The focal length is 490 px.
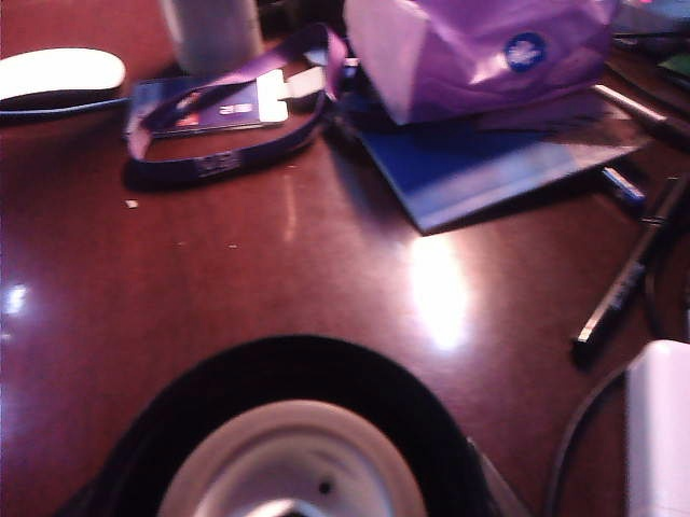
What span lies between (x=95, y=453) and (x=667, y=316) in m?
0.248

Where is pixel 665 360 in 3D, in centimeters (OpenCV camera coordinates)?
(11.2, 3.7, 17.6)

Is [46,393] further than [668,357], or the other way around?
[46,393]

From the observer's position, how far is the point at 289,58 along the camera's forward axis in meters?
0.365

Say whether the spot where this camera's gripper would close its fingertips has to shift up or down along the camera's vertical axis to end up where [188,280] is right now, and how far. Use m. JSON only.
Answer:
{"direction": "up", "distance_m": 0.025}

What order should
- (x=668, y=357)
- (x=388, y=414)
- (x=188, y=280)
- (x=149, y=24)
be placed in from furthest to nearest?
(x=149, y=24)
(x=188, y=280)
(x=668, y=357)
(x=388, y=414)

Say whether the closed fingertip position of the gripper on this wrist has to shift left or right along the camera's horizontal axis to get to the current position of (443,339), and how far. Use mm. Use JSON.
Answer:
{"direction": "right", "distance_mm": 50}

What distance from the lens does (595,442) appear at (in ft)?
0.611

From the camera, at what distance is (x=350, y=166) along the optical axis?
0.298 m

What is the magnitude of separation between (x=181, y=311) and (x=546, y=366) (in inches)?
6.53

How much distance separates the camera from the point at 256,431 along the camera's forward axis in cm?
9.1

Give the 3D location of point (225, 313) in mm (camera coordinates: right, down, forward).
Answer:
(-59, 27, 231)

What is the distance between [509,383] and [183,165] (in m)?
0.211

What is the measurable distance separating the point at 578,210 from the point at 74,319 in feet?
0.858

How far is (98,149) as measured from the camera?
0.317m

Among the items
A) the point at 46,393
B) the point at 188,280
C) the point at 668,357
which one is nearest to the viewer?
the point at 668,357

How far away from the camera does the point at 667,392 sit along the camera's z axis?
6.62 inches

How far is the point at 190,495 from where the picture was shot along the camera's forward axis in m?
0.087

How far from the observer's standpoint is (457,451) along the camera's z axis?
0.085m

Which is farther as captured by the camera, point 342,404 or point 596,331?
point 596,331

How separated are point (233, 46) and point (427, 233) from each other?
209mm

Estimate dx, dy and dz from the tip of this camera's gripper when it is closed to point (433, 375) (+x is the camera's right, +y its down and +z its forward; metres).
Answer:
(0.044, 0.013, 0.112)

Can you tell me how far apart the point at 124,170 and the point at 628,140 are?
0.975 ft

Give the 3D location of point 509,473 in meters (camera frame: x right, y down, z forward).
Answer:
(0.058, 0.080, 0.181)

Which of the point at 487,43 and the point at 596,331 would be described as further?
the point at 487,43

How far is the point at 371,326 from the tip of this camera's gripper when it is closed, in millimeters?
129

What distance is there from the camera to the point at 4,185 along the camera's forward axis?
296mm
